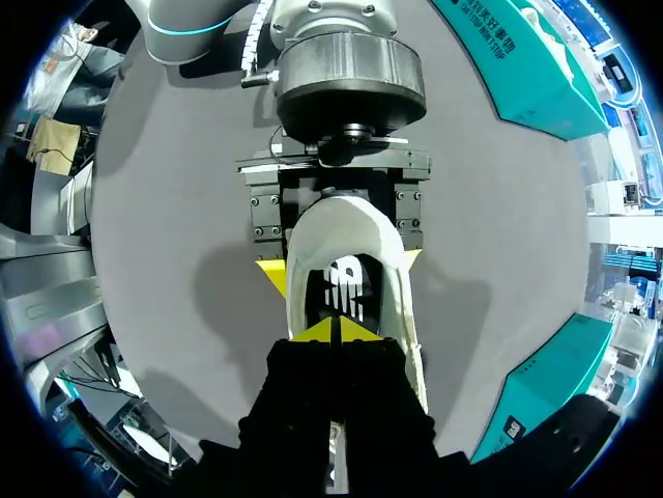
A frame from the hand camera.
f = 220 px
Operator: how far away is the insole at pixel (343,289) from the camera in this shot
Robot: Close to 164 millimeters.
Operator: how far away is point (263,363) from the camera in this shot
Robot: Close to 198 millimeters.
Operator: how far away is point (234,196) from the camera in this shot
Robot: Close to 191 millimeters.
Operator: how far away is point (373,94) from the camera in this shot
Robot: Close to 64 millimeters.
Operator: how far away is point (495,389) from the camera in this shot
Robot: Close to 233 millimeters.
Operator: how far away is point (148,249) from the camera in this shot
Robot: Close to 182 millimeters.
